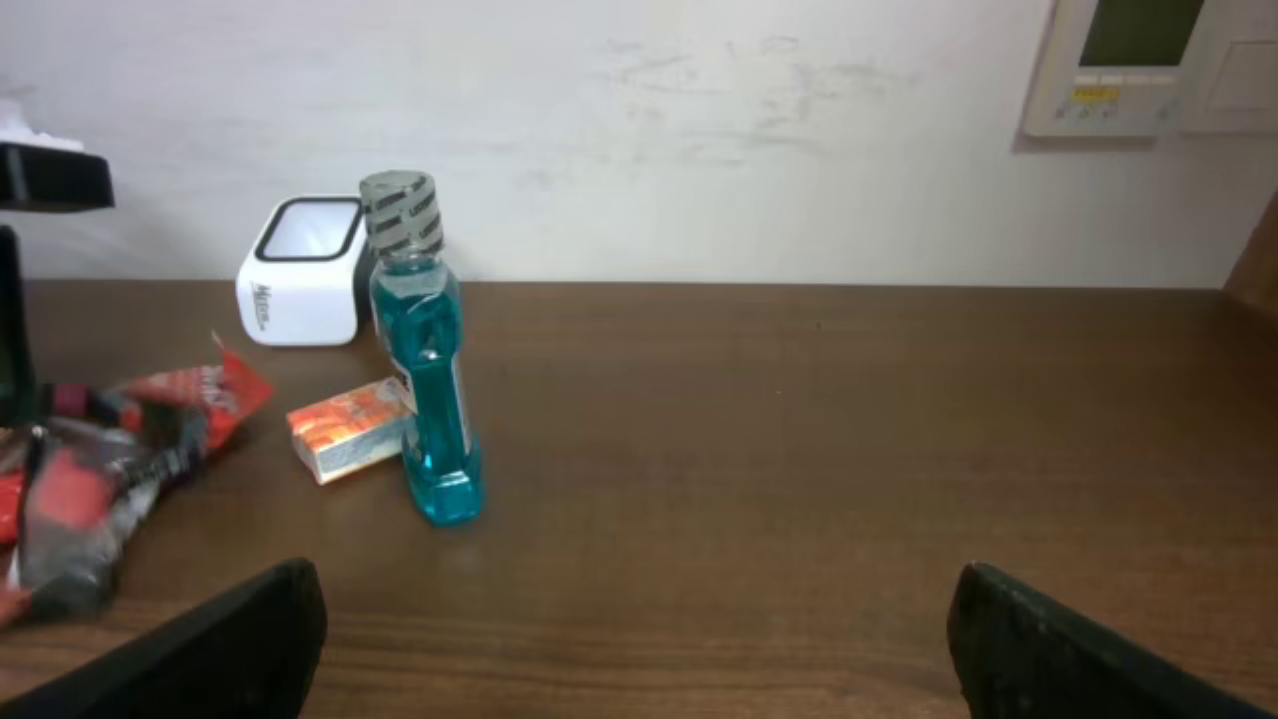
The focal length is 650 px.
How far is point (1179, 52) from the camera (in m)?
0.506
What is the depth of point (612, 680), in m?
0.265
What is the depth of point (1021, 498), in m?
0.361
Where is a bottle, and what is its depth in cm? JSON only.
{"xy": [414, 288], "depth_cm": 27.9}
